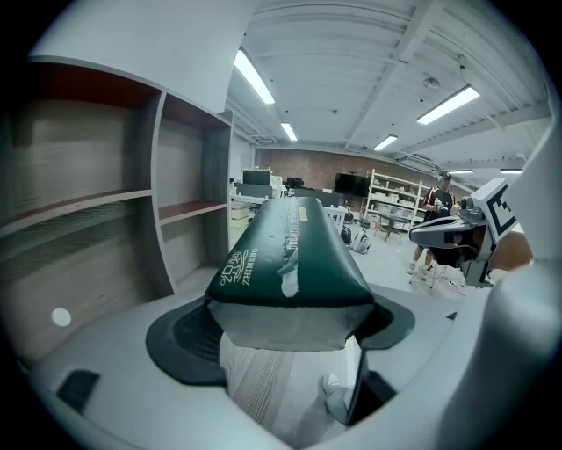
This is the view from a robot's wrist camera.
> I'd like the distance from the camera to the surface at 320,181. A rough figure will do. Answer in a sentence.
The depth at the surface at 320,181 is 490 cm.
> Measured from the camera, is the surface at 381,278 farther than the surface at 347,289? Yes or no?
yes
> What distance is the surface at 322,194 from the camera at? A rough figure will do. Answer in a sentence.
In camera coordinates, the surface at 322,194 has a depth of 225 cm.
